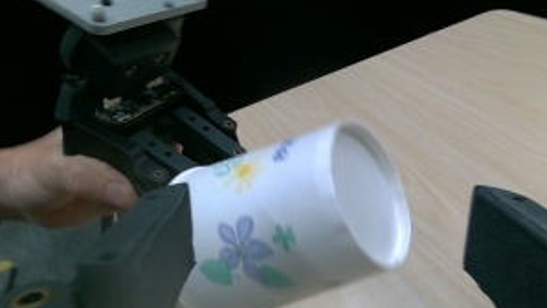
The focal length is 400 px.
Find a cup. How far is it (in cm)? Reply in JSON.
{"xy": [300, 215], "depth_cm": 13.2}
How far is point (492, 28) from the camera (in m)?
0.550
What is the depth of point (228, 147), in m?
0.221
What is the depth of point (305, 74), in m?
0.909
